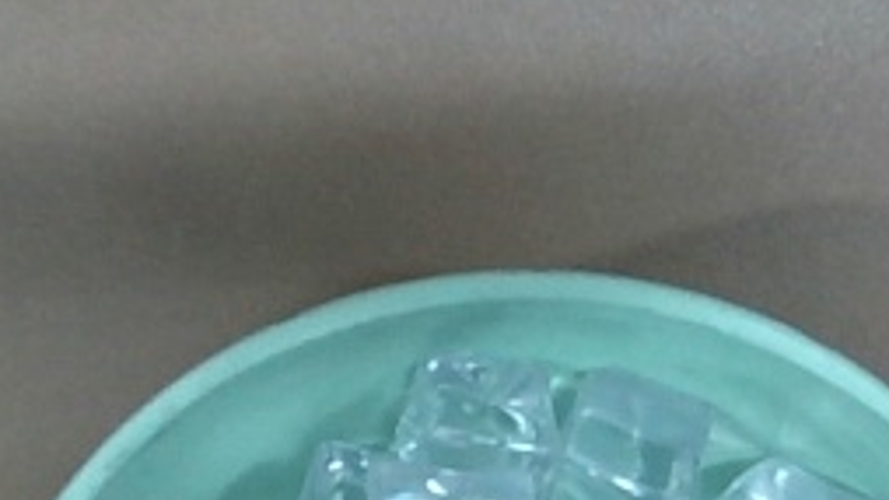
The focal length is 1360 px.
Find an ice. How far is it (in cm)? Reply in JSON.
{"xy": [635, 438], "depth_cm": 19.3}
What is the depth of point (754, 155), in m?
0.209
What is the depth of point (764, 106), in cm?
20.8
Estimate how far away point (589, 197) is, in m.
0.210
